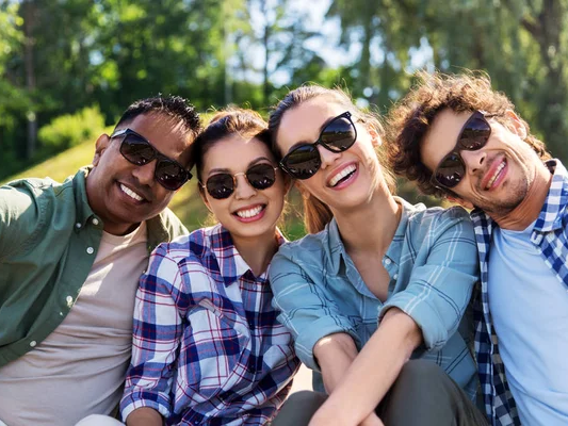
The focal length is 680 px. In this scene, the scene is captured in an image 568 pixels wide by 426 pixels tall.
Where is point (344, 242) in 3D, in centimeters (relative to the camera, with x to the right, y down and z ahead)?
(26, 13, 299)

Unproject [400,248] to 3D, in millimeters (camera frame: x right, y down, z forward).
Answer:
(480, 148, 2843)

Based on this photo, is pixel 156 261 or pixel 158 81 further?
pixel 158 81

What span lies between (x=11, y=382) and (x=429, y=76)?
2.25 metres

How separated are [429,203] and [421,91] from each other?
38.0 ft

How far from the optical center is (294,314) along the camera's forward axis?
265 cm

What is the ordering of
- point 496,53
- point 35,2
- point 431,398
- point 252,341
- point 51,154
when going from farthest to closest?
point 35,2, point 51,154, point 496,53, point 252,341, point 431,398

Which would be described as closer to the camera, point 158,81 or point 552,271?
point 552,271

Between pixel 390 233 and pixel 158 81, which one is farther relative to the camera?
pixel 158 81

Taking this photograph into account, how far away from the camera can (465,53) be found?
14.1 m

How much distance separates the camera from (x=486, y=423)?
2.40 meters

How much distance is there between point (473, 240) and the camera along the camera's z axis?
2748 mm

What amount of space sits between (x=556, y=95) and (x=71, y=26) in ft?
91.9

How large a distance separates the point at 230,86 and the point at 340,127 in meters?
31.5

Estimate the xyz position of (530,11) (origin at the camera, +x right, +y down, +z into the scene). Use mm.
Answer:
(5182, -4252, 14517)

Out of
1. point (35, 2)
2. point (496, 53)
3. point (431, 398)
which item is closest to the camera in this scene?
point (431, 398)

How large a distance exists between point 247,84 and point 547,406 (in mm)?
32083

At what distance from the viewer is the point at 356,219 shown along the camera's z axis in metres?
2.90

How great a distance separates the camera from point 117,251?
3083 millimetres

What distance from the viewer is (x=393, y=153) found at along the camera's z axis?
311 centimetres

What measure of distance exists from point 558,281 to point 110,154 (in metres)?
1.94

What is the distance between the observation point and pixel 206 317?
2852 mm

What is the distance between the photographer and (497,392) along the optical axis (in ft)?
8.78
